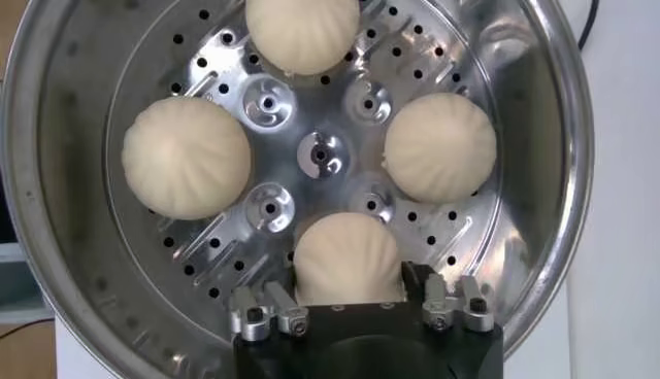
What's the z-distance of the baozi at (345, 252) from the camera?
22.3 cm
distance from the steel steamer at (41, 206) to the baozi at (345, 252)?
16.4 cm
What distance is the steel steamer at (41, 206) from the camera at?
16.1 cm
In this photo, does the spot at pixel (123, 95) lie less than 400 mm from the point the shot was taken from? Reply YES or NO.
YES
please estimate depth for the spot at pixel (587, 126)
17.7 cm
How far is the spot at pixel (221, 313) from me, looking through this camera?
22.9 cm
